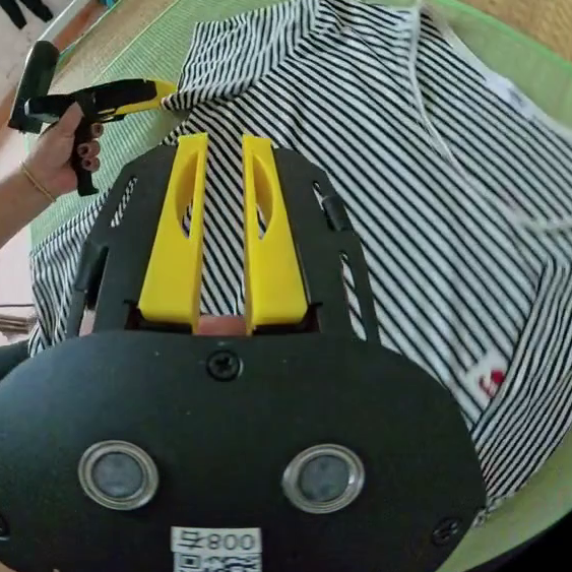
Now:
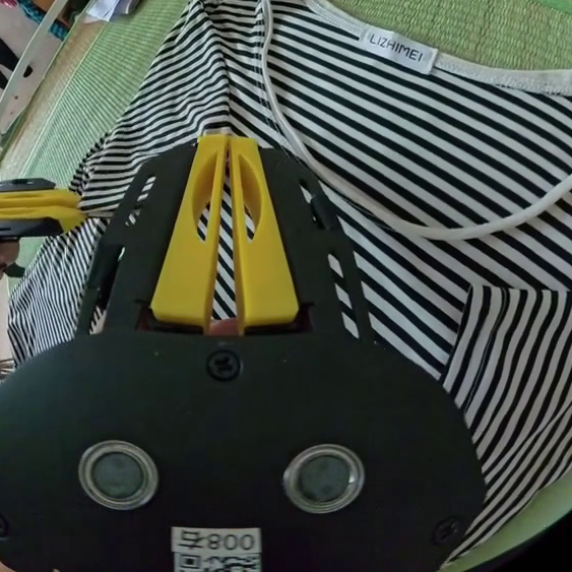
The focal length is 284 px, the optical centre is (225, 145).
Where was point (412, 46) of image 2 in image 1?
[521, 96]
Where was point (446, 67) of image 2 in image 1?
[540, 118]
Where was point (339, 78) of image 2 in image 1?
[471, 104]
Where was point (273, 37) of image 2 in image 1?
[418, 55]
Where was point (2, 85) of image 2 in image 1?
[21, 23]
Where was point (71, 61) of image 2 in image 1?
[139, 14]
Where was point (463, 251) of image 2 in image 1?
[541, 239]
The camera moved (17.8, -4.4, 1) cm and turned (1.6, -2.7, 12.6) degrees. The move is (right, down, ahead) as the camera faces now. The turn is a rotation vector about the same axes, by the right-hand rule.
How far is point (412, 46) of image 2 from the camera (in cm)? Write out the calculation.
Match in image 1: (521, 96)
Lens distortion: too large to triangulate
Depth by eye ~ 19.2 cm
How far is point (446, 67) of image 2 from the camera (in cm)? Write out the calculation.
Match in image 1: (540, 118)
Lens distortion: too large to triangulate
Depth by eye ~ 17.4 cm
